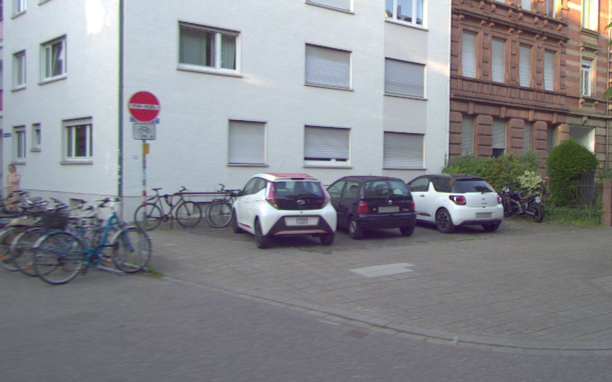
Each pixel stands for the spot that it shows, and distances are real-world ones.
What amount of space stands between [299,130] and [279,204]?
7.40 meters

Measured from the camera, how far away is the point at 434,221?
12.4 meters

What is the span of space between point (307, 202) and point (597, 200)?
10.3m

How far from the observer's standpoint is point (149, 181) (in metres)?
14.2

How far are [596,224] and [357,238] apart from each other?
7646 mm

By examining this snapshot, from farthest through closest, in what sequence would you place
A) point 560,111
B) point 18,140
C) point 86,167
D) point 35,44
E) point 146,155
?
point 560,111
point 18,140
point 35,44
point 86,167
point 146,155

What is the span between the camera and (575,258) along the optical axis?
856 cm

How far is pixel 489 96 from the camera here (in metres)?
20.8

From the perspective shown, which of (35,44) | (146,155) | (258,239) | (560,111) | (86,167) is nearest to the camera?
(258,239)

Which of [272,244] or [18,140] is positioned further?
[18,140]

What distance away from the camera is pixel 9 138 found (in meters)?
19.3

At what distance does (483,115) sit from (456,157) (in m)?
3.29

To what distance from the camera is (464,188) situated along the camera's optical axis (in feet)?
38.7

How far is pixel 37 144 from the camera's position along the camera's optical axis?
686 inches

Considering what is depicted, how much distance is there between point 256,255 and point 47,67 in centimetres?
1297

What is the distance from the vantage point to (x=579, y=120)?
80.8 ft

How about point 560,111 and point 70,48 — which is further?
point 560,111

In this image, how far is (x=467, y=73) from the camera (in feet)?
67.9

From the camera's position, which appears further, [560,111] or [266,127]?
[560,111]

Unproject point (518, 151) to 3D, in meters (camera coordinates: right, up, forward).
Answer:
(9.03, 1.62, 19.71)

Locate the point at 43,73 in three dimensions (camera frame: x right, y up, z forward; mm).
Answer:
(-9535, 4112, 17661)

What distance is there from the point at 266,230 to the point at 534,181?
1087cm

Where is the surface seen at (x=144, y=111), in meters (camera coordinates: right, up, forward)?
(-3.12, 1.48, 9.34)
